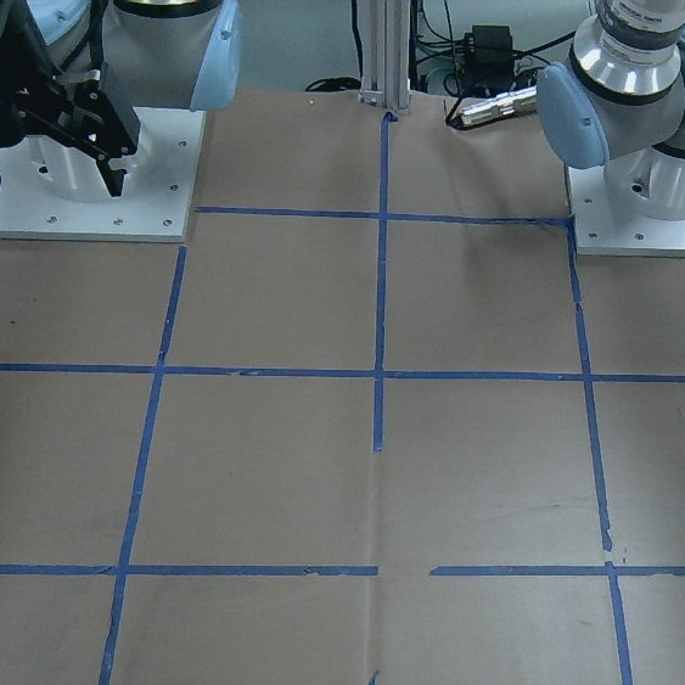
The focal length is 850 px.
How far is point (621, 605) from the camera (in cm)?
84.6
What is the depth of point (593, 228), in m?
1.08
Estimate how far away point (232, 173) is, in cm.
111.3
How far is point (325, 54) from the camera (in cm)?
228.9
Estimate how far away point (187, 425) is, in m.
0.93
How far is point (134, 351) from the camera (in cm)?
97.3
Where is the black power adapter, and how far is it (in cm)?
(492, 45), 227.3 cm
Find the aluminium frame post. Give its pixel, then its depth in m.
(385, 23), 1.085 m
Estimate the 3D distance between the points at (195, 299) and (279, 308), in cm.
10.1
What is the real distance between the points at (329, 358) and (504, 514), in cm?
27.6
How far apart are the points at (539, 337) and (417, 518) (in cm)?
27.7
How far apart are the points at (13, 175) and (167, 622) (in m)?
0.65
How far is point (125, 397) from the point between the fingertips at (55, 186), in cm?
34.2
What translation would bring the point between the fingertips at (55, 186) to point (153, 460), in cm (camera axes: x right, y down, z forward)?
-1.8, 21.0, 26.9
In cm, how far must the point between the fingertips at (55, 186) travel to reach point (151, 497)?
35.0
